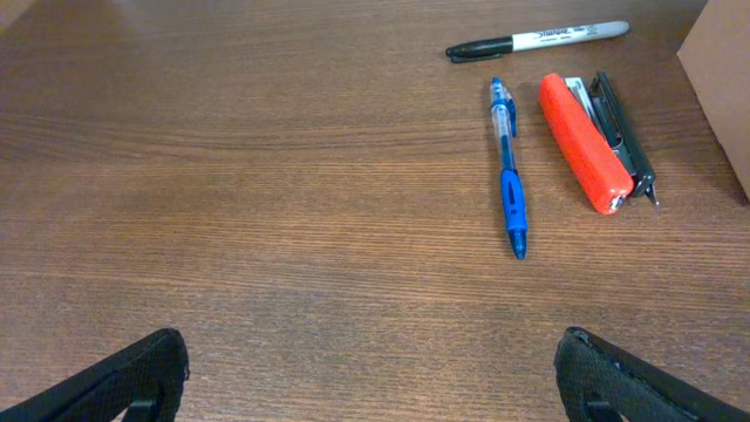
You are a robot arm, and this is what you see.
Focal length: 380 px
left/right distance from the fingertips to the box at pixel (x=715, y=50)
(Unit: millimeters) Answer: 209 millimeters to the right
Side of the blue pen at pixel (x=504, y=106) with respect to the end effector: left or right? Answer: right
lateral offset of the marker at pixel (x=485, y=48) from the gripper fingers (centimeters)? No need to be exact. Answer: 9 centimeters to the right
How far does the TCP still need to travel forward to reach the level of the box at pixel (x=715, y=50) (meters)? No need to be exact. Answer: 0.18 meters
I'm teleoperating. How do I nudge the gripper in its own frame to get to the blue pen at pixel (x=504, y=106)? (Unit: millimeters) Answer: 88 millimeters to the right; 23 millimeters up; 194 millimeters forward
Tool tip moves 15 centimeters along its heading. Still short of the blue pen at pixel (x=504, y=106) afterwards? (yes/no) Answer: yes
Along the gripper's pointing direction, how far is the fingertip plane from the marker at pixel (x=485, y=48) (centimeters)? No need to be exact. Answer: 25 centimeters
